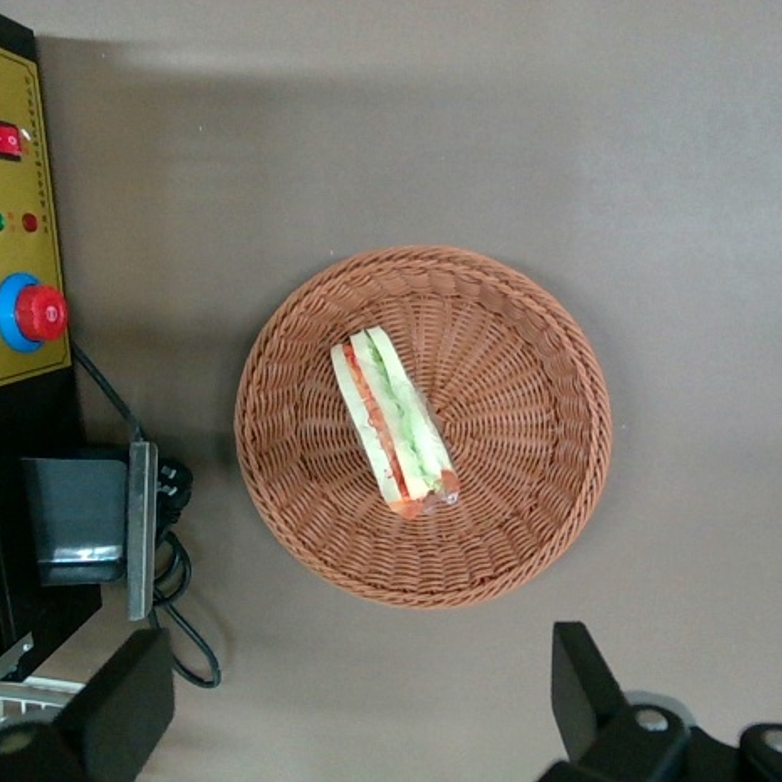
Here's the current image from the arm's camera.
Not the length, the width: how wide is the basket at x=526, y=378?
(A) 167 millimeters
(B) 293 millimeters
B
Say how far the basket at x=526, y=378 is from the sandwich at x=393, y=422.
(A) 719 millimeters
(B) 127 millimeters
(C) 403 millimeters
(D) 226 millimeters
B
